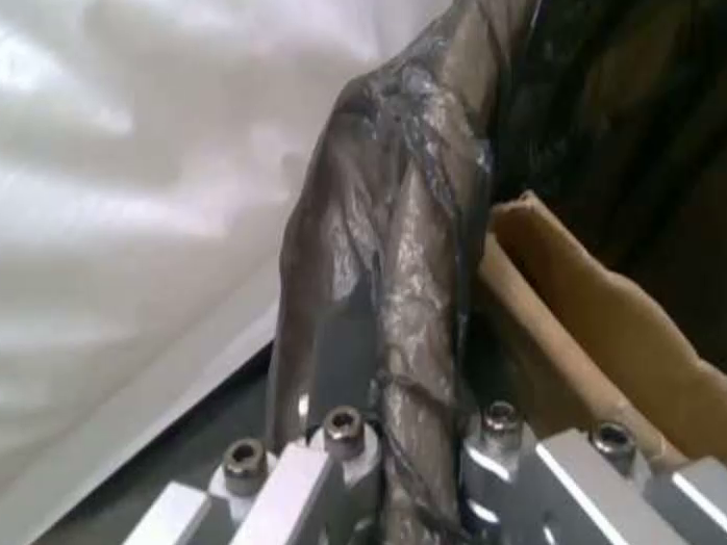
Is the flat brown paper bag near (601, 322) further away from the camera than the spot at pixel (118, 238)? Nope
Is the spot at pixel (359, 30) further away from the camera than the spot at pixel (182, 40)? Yep
Is the spot at pixel (102, 185) further away from the camera than the spot at pixel (239, 342)? Nope
Is the spot at pixel (484, 75) further away from the camera than the spot at pixel (184, 185)? Nope
Between the flat brown paper bag near (601, 322) and the spot at pixel (102, 185), what's the distance? I need it in centimeters. Roughly is fine. Roughly 23 cm
